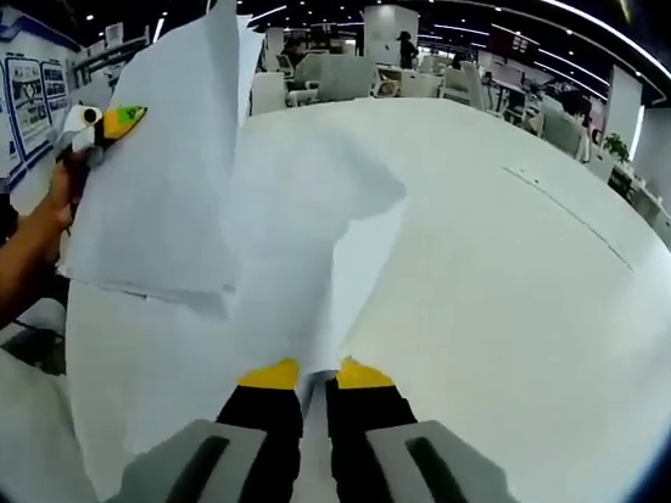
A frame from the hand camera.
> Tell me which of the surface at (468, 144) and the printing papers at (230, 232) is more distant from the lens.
the surface at (468, 144)
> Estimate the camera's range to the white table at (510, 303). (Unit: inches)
6.0 inches
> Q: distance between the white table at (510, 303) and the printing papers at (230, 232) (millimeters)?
225 millimeters
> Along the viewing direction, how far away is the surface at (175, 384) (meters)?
0.104 meters
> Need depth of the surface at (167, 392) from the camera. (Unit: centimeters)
9.9 centimeters
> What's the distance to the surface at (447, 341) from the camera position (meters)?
0.134 meters
